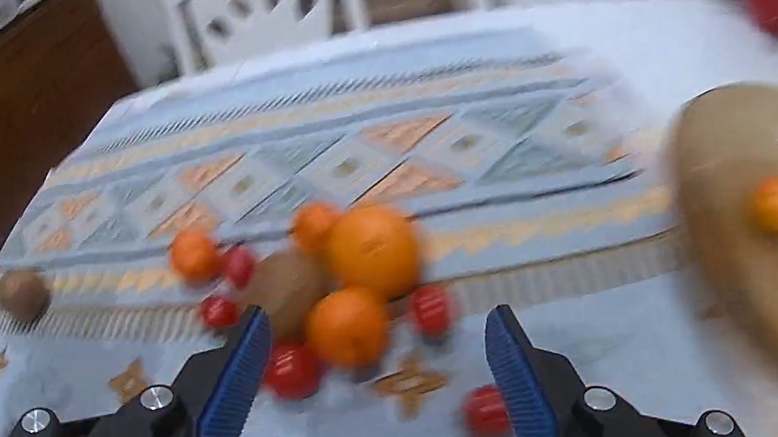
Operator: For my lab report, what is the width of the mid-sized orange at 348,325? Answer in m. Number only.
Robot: 0.046
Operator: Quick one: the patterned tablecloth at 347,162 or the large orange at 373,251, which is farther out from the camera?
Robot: patterned tablecloth
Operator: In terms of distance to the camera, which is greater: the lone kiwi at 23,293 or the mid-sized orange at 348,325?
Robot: lone kiwi
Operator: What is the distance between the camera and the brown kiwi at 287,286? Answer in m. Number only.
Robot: 0.241
